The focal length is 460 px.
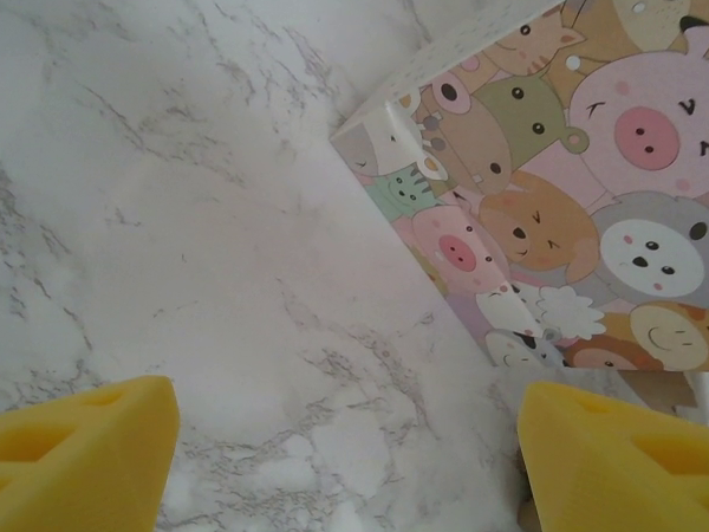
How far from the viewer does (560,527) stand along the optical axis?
79 mm

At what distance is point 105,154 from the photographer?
20.0cm

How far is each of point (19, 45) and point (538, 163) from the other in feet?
0.75

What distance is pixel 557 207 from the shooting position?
0.726 ft

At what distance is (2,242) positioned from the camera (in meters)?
0.17

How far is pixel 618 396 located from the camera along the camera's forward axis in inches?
18.68

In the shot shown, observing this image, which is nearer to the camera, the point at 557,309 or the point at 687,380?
the point at 557,309

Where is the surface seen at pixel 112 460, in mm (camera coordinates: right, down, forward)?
(-38, 30, 70)

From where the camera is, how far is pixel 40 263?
0.18 metres

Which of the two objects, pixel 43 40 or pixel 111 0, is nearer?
pixel 43 40

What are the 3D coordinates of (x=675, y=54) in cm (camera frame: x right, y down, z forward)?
(10.8, -7.1, 15.5)

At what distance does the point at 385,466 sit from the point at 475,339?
0.379 feet

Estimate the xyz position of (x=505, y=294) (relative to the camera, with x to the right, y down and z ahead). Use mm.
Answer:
(93, 18, 288)

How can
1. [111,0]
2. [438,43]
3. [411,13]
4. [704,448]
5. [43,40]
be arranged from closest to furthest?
[704,448] < [43,40] < [111,0] < [438,43] < [411,13]

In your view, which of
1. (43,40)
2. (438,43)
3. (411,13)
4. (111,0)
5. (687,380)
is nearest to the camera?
(43,40)

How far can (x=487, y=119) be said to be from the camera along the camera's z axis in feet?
0.70

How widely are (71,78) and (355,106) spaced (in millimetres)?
163

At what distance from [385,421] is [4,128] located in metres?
0.24

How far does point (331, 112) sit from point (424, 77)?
0.266 feet

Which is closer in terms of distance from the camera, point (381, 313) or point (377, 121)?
point (377, 121)

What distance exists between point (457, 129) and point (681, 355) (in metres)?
0.17

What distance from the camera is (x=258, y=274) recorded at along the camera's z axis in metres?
0.24

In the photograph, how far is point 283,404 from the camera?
238 mm
